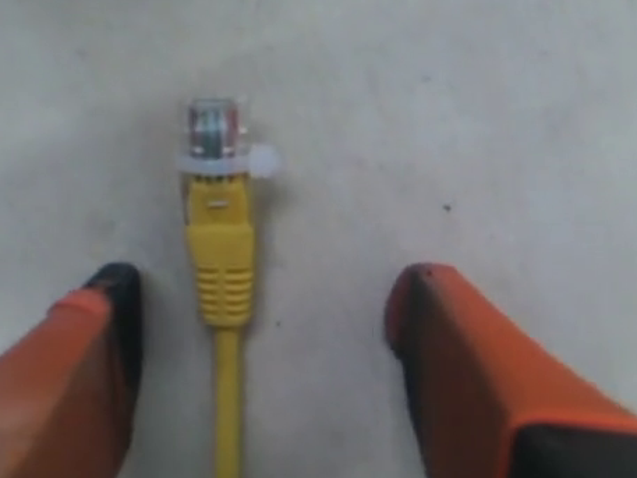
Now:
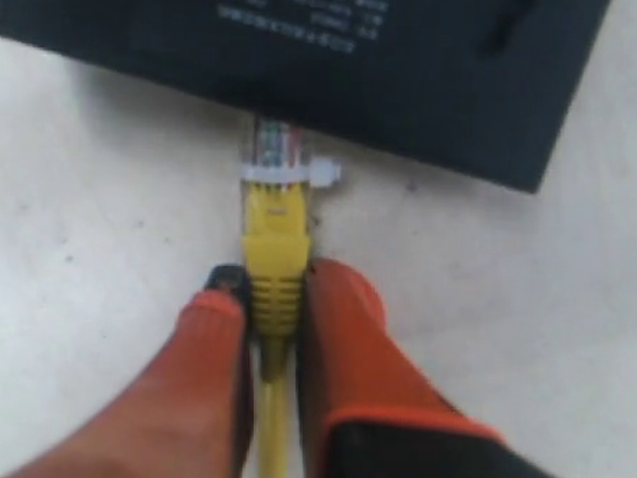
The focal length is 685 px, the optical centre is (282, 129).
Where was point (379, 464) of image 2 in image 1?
on the gripper
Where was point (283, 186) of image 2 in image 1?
moved
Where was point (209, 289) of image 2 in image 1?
on the gripper
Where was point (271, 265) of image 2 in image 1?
moved
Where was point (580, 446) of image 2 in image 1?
[417, 56]
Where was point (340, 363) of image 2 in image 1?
on the gripper
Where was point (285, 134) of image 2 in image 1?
moved
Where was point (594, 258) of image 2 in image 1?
out of view
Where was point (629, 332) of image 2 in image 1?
out of view
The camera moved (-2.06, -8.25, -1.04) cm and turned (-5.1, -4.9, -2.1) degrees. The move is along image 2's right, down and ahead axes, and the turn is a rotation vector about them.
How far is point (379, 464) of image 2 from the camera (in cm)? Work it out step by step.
Match in image 1: it moves with the camera, so can't triangulate
Depth ≈ 6.3 cm
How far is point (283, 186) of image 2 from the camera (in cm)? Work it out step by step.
Match in image 1: it moved, so can't triangulate
Depth ≈ 11.6 cm
